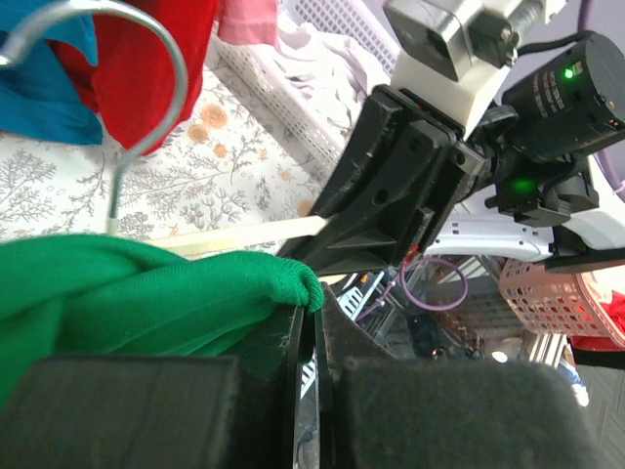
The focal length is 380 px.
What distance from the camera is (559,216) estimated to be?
0.30 meters

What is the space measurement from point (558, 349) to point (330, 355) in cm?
95.3

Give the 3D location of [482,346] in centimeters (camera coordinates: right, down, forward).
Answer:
(34.4, 21.9, 77.4)

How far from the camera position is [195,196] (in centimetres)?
53.1

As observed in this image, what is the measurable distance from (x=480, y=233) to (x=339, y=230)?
339mm

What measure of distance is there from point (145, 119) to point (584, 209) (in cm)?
41.9

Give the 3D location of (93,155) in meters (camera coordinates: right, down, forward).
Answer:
(-0.283, -0.107, 0.480)

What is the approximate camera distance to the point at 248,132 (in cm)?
59.6

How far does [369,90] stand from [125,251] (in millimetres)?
563

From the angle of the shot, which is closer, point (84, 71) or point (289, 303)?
point (289, 303)

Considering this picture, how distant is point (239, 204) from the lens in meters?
0.56

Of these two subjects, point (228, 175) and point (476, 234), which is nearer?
point (476, 234)

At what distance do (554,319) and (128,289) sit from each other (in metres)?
0.81

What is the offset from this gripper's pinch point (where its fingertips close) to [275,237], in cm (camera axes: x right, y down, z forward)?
(-1.7, -2.0, 5.4)

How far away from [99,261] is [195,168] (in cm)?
44.8

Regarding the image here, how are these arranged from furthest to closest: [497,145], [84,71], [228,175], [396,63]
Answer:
[228,175]
[84,71]
[497,145]
[396,63]

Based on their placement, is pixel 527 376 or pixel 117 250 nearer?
pixel 527 376

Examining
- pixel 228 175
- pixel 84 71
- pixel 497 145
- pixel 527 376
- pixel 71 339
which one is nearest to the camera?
pixel 527 376

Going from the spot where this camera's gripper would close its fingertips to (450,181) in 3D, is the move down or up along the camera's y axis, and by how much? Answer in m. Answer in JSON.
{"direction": "up", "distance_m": 0.052}

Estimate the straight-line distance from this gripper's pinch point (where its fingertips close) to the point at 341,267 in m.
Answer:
0.10

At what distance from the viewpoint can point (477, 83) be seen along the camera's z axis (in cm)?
18.6

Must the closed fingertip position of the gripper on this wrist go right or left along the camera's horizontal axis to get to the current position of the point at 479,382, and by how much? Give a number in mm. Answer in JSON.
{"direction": "right", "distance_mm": 18}

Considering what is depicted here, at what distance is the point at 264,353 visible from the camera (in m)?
0.08

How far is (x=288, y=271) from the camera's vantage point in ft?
0.38

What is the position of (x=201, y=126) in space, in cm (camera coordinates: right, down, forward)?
(-16.8, -16.8, 56.1)

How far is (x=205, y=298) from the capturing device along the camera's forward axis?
0.12 meters

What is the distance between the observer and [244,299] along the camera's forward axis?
0.12 metres
